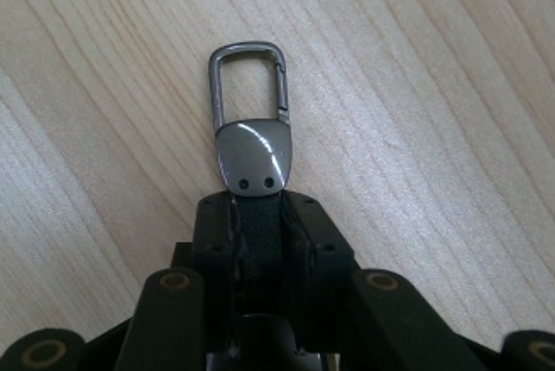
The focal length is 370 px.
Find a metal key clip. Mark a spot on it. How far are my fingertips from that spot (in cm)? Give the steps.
Where the fingertips would meet: pixel (253, 222), depth ≈ 11.2 cm
Metal key clip: pixel (252, 141), depth ≈ 8.5 cm
Ahead = object depth − fingertip depth = 8.5 − 11.2 = -2.7 cm
Right of the fingertips ≈ -0.2 cm
Down from the fingertips ≈ -2.0 cm
Straight-line distance = √(ahead² + right² + down²) = √((-2.7)² + (-0.2)² + (-2.0)²) = 3.4 cm
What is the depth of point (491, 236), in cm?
10.9
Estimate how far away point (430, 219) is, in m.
0.109
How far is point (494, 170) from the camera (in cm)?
10.7
